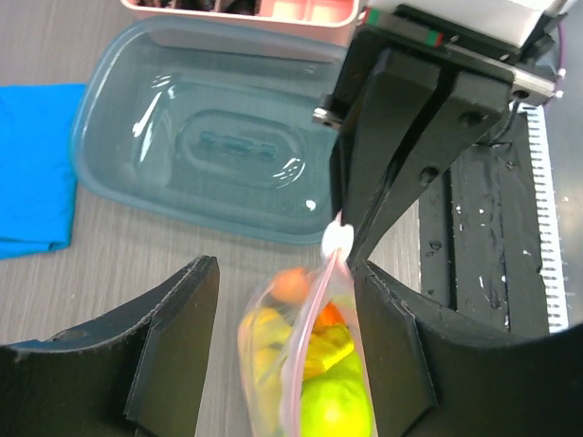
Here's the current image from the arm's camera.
* **which nearer the surface at (200, 363) or the surface at (300, 80):** The surface at (200, 363)
* **which nearer the surface at (524, 326) or the surface at (201, 129):** The surface at (524, 326)
* **which nearer the surface at (405, 355) or the surface at (42, 118):** The surface at (405, 355)
* **the surface at (85, 357) camera depth:** 0.054 m
